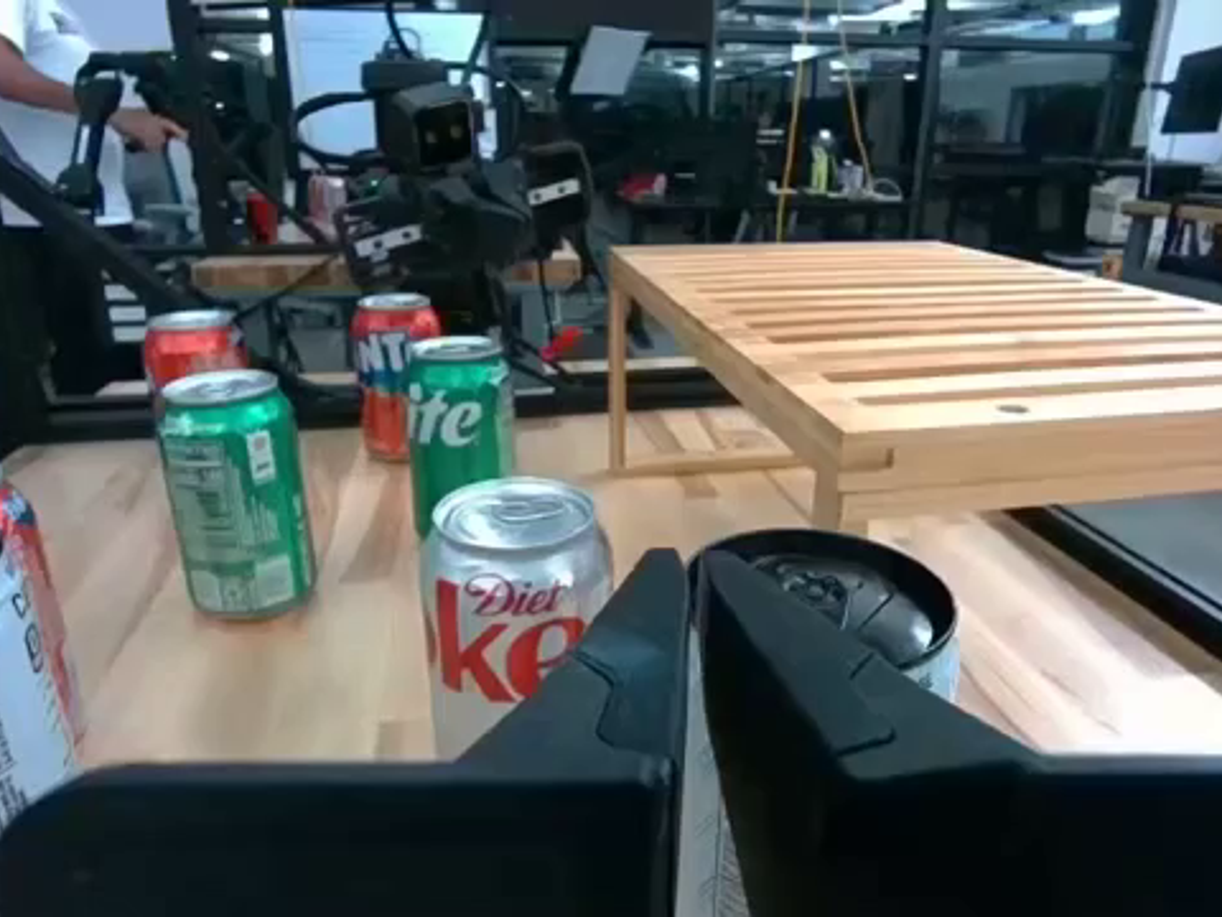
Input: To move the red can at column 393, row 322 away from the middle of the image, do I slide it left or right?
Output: Left
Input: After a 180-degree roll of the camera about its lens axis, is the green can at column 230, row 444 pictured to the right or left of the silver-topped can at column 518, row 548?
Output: Right
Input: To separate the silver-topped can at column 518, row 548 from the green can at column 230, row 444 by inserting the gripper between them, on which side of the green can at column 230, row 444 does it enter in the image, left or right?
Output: Right
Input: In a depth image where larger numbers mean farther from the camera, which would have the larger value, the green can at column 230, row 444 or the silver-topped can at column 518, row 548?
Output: The green can
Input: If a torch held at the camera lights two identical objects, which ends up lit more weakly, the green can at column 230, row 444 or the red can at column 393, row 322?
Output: The red can
